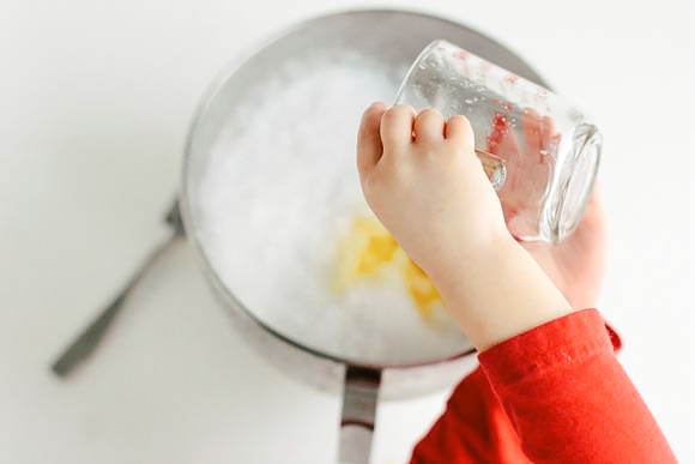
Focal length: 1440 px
- I need to know which of the shirt cuff at (549, 347) and the point at (231, 12) is farther from the camera.
- The point at (231, 12)
- Please compare the point at (586, 366) and the point at (632, 184) and say which is nearer to the camera.
- The point at (586, 366)
- does the point at (550, 152) sit further than 60 centimeters away from the lens
(yes/no)
- Yes
